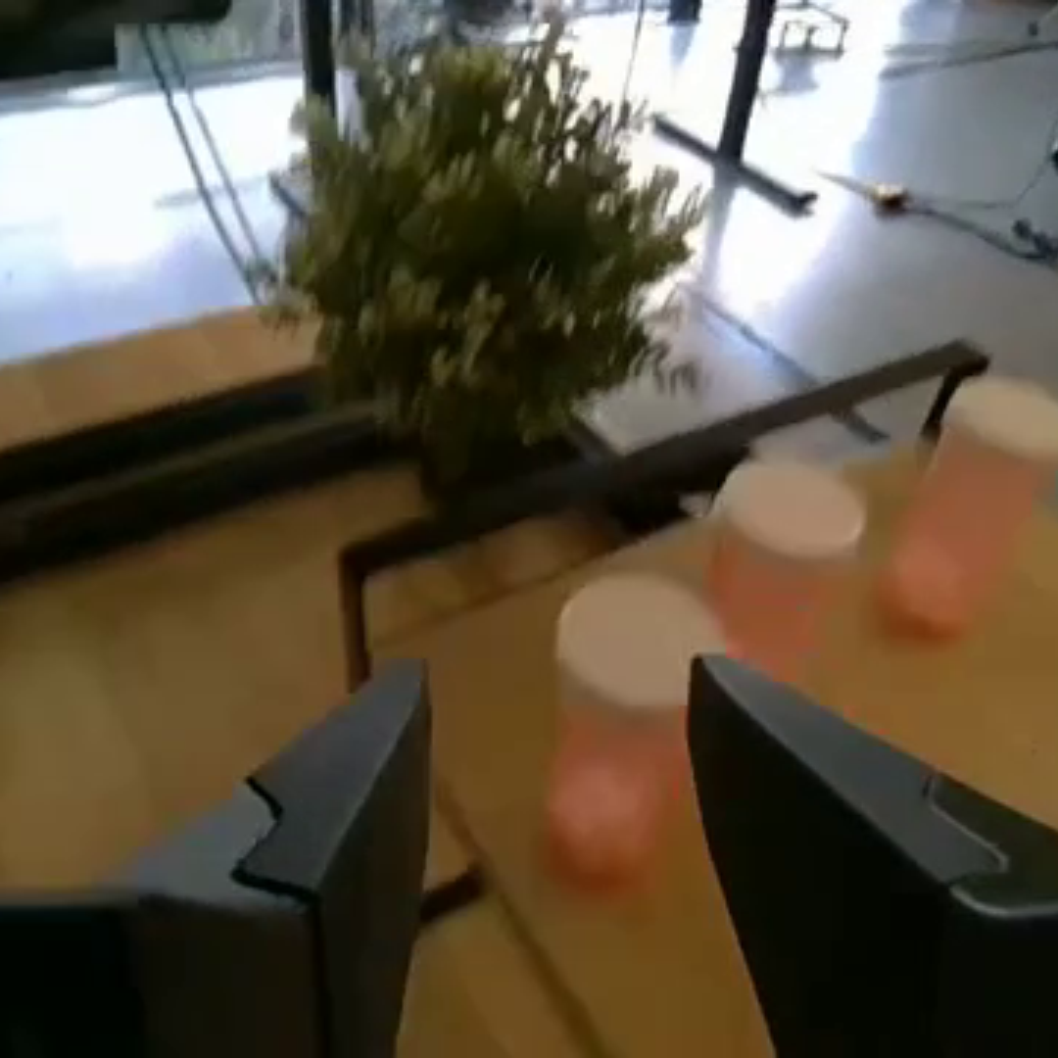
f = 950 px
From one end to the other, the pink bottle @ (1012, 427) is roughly 6.4 centimeters.
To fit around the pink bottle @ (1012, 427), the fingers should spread 2.3 centimeters.
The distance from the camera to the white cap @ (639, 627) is 15.3 centimeters.
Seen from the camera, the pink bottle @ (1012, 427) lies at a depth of 19.9 centimeters.
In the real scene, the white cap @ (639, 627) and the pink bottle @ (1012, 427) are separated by 10.4 centimeters, point to point.
